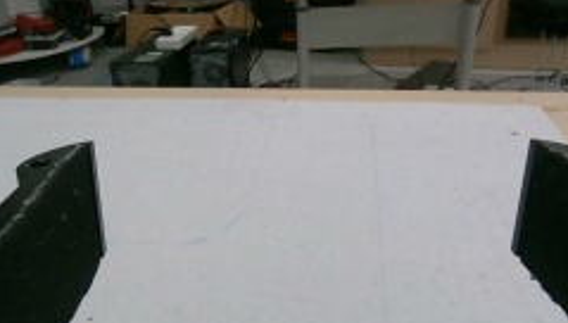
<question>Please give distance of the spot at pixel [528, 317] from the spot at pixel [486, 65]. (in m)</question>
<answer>2.56</answer>
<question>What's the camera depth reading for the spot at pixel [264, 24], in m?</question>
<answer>2.93</answer>
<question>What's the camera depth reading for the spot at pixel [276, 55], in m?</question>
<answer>2.87</answer>
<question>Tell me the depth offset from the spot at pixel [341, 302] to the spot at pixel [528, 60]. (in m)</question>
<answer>2.28</answer>
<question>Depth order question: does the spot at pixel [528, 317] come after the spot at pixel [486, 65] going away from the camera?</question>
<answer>No</answer>
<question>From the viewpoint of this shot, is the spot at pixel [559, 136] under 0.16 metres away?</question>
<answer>No</answer>
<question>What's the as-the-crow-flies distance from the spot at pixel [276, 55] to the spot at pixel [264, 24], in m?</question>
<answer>0.21</answer>
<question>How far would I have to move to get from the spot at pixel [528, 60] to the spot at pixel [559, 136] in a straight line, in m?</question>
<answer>2.40</answer>
